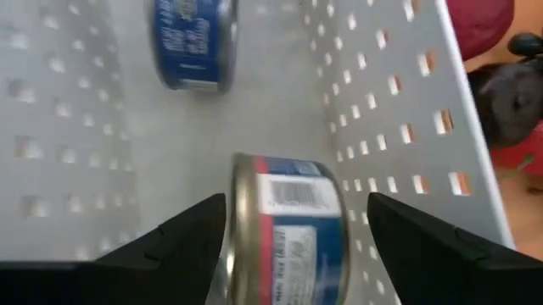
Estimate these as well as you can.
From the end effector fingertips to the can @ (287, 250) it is 1.9 centimetres.
